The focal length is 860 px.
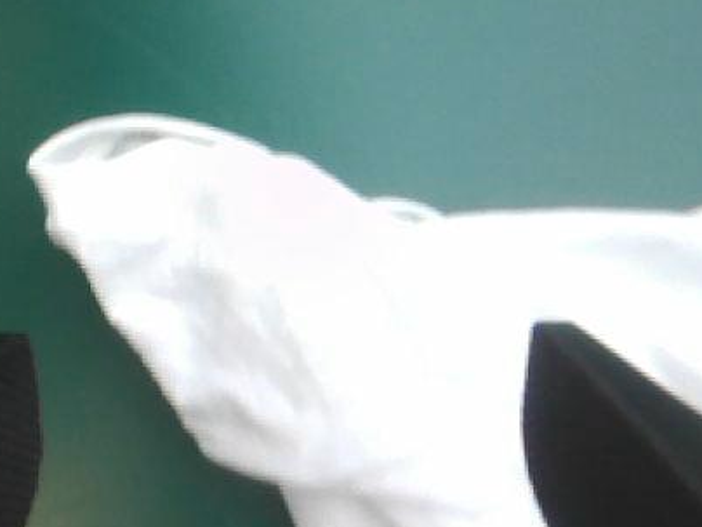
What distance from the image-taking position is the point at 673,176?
29.1 cm

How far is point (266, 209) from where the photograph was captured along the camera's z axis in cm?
28.6

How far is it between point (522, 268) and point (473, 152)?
46 millimetres

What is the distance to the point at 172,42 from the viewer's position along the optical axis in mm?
299

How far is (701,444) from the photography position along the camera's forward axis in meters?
0.091

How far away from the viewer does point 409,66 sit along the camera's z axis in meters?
0.296

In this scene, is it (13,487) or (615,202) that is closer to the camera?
(13,487)

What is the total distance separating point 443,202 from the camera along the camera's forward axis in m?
0.294

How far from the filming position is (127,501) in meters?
0.297

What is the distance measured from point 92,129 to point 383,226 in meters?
0.104

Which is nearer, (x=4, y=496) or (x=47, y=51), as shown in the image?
(x=4, y=496)

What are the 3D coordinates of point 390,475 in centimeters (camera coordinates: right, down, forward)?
(1.2, 6.6, 28.2)

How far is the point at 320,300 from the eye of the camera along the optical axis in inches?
11.40

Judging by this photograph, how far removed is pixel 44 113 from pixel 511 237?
169mm

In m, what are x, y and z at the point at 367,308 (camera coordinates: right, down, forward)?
(0.005, 0.015, 0.289)

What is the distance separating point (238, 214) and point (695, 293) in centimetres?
14.6

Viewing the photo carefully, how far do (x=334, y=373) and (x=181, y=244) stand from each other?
6.5cm

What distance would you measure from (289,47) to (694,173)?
140mm

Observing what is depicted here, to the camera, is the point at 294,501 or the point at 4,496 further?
the point at 294,501

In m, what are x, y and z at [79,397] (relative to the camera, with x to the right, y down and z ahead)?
(-0.094, 0.046, 0.298)

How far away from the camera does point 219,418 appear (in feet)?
0.896
